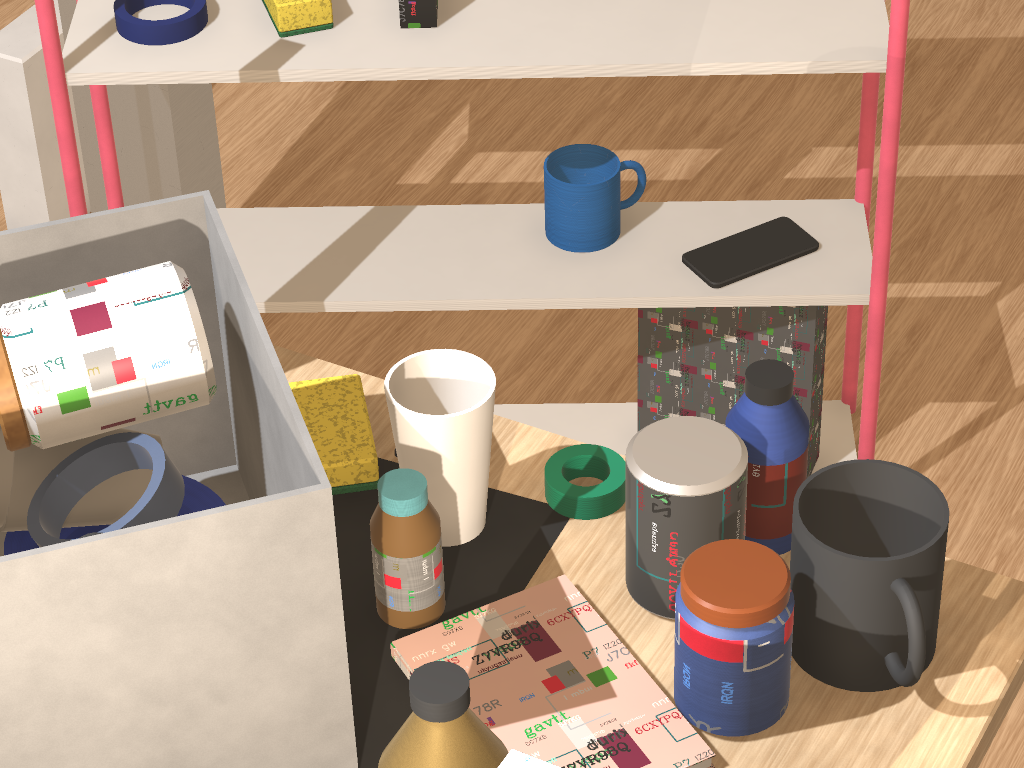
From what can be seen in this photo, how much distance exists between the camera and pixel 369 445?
5.490 feet

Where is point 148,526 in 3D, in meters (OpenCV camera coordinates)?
(-0.190, 0.074, 1.322)

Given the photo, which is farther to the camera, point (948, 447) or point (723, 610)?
point (948, 447)

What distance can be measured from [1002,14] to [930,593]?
258.6 centimetres

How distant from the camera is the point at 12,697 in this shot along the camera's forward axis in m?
1.360

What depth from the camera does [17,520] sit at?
1.545 metres

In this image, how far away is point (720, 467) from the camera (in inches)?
59.72

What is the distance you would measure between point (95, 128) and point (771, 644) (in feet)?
5.931

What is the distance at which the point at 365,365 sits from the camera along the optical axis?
3.275 meters

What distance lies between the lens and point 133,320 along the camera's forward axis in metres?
1.482

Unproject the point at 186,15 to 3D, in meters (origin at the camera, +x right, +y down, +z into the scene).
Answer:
(-0.348, -0.394, 2.711)

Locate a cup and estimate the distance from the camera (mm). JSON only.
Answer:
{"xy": [446, 433], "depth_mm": 1563}

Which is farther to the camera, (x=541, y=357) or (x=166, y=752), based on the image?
(x=541, y=357)

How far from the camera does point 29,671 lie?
4.440 ft

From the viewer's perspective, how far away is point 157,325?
148.3 centimetres

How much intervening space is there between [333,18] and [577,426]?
658mm

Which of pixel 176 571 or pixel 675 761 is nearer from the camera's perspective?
pixel 176 571

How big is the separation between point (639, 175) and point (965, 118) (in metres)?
0.939
